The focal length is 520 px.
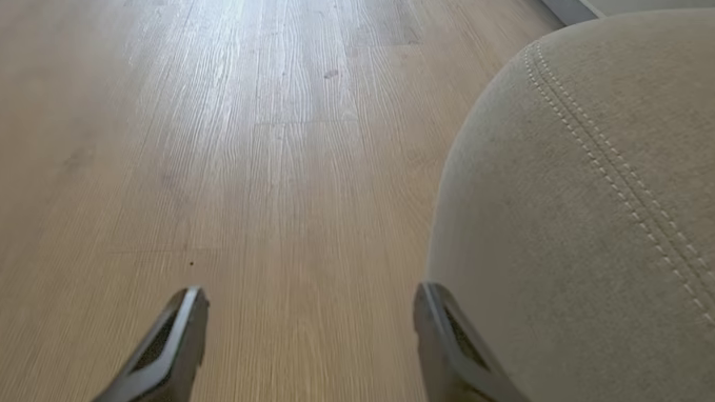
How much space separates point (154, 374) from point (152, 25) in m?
1.307

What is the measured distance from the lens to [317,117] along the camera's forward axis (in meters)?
0.913

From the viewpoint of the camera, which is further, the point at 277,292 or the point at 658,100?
the point at 277,292

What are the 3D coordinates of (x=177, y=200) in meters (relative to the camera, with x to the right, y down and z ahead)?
(-0.265, 0.000, 0.740)

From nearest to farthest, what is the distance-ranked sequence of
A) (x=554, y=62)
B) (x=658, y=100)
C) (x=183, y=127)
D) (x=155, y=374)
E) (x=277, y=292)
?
(x=155, y=374) < (x=658, y=100) < (x=554, y=62) < (x=277, y=292) < (x=183, y=127)

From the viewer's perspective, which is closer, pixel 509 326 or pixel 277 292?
pixel 509 326

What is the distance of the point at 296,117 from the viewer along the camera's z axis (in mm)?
912

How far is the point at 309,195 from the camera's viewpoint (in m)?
0.753

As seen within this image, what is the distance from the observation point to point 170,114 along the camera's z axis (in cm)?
92.1

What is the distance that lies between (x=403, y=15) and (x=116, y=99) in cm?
69.0

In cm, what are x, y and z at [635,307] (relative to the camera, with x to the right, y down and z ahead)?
(10.5, 4.1, 20.7)

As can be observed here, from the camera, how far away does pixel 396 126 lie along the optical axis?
89.3cm

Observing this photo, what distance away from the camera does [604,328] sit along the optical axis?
21.7cm

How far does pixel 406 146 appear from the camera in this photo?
2.785 feet

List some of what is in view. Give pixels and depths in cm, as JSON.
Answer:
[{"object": "seat", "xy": [686, 260], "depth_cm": 19.9}]

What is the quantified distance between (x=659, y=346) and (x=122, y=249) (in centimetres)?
62.8

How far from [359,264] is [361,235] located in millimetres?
54

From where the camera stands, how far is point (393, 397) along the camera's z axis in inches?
20.38
